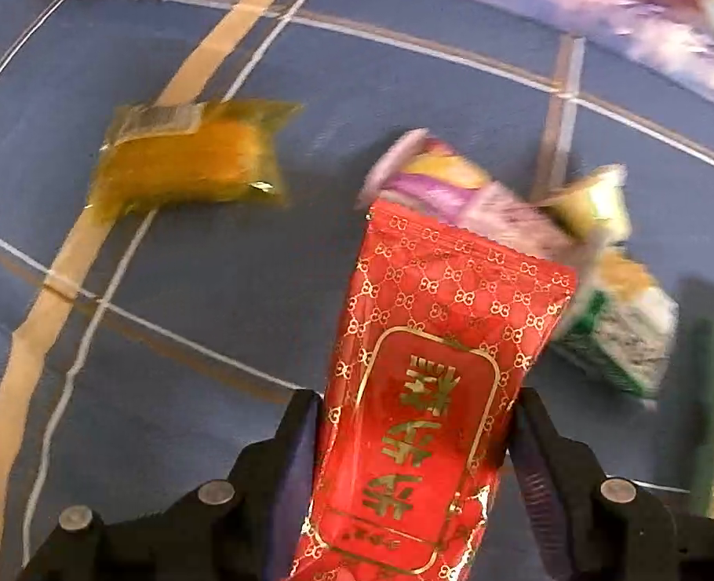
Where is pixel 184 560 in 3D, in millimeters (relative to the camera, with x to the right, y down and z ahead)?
(-27, 41, 61)

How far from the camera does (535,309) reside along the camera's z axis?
0.114 meters

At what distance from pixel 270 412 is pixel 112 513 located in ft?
0.313

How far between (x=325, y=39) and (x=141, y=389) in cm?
24.0

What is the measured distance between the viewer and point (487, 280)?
11.8 cm

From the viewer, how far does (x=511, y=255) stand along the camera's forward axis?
119 millimetres

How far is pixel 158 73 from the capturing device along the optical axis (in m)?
0.280

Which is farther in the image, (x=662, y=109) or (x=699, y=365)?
(x=662, y=109)

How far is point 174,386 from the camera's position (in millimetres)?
213

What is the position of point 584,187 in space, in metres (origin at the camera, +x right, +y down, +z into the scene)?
(0.108, -0.049, 0.208)

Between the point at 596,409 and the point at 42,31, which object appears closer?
the point at 596,409

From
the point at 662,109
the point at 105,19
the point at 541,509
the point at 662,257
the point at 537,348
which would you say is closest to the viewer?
the point at 541,509

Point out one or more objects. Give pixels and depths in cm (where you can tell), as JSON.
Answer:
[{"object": "pink-purple packet", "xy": [453, 186], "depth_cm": 20.5}, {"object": "green-and-white pack", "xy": [617, 343], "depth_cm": 18.8}, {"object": "red foil packet", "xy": [429, 429], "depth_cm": 11.1}, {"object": "small cream-coloured cup", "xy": [594, 202], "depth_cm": 21.0}, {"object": "worktop", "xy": [194, 335], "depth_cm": 22.1}, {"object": "yellow see-through packet", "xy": [194, 162]}]

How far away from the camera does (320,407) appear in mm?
114

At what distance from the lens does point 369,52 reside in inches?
11.22

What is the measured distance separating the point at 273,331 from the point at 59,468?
0.134 m

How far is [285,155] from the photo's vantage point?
25.6 cm

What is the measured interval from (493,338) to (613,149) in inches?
8.60
